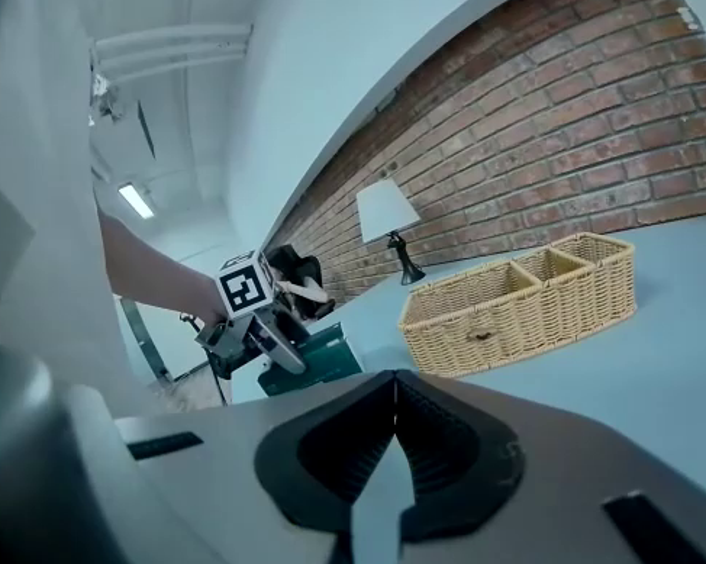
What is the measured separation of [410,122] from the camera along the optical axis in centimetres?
65.8

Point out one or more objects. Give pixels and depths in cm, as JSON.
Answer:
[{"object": "container", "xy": [512, 316], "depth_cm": 19.9}, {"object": "packet", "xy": [329, 358], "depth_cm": 33.7}]

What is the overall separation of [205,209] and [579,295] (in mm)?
5357

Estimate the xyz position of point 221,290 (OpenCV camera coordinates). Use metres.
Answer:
(-0.181, 0.013, 0.290)

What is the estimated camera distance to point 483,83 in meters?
0.408

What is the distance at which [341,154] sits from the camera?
104.1cm

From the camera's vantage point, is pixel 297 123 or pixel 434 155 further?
pixel 297 123

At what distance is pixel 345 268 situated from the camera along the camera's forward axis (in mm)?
1488

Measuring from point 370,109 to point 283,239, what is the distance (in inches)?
73.51

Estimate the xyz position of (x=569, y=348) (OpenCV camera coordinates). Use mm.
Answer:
(244, 83, 174)

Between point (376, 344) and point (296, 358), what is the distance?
184 mm

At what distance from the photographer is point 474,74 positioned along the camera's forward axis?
41.2 cm

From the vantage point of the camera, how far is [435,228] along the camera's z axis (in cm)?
77.4

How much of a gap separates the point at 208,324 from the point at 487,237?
0.755 metres

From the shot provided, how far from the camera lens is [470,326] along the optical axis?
0.726 ft

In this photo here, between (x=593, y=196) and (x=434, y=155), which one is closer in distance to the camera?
(x=593, y=196)

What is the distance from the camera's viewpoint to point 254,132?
5.198ft

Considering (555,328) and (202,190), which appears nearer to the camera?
(555,328)
